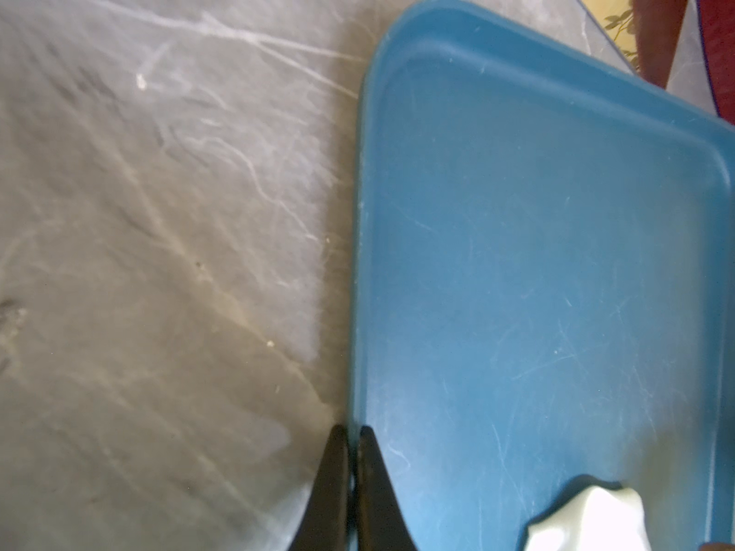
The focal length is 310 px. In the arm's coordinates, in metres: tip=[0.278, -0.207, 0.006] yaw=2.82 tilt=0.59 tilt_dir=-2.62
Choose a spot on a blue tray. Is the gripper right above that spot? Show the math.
Blue tray: pixel (551, 289)
Going straight down, the gripper lands at: (344, 439)
Gap right in the image ~ 0.093 m
Gap up in the image ~ 0.040 m
Image right, in the arm's axes = (cos(yaw), sin(yaw)) = (cos(2.82), sin(2.82)) = (-0.949, 0.316)
Image up, in the arm's axes = (-sin(yaw), cos(yaw)) = (-0.316, -0.949)
Move = gap right * image right + gap up * image up = 0.093 * (-0.949, 0.316) + 0.040 * (-0.316, -0.949) = (-0.101, -0.009) m
Goal = tip + move = (0.278, -0.207) + (-0.101, -0.009) = (0.177, -0.216) m
Length of the move = sqrt((-0.101)**2 + (-0.009)**2) = 0.101 m
Lined up (within 0.02 m)? 0.101 >= 0.02, so no
